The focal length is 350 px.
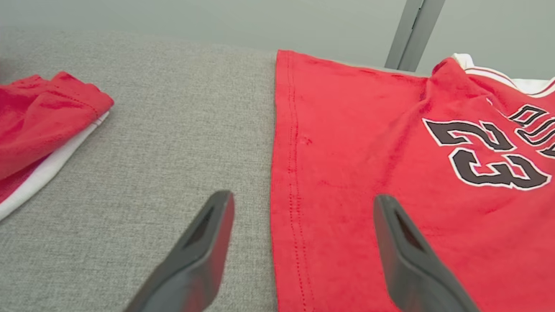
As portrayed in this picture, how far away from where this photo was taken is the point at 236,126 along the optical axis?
10.34 inches

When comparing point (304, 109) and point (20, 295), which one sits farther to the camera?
point (304, 109)

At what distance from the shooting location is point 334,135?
0.874ft

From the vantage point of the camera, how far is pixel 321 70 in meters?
0.365

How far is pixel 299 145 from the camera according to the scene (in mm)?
248

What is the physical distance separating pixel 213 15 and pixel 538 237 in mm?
628

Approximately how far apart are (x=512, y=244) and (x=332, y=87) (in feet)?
0.655

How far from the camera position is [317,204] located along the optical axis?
0.208 meters

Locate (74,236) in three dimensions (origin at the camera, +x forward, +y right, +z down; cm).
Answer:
(17.4, -10.1, 4.0)

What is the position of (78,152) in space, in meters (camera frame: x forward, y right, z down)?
(0.220, -0.123, -0.002)

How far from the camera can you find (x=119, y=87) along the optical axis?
28.7cm

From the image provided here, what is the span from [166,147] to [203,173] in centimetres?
3.6

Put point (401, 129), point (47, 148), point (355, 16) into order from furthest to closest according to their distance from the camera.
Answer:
point (355, 16)
point (401, 129)
point (47, 148)

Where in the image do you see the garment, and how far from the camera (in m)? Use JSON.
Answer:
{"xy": [479, 226], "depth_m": 0.211}

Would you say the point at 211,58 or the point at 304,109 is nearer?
the point at 304,109

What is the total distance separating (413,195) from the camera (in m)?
0.225

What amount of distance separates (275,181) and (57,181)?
0.124 meters

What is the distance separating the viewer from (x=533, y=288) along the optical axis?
181 millimetres
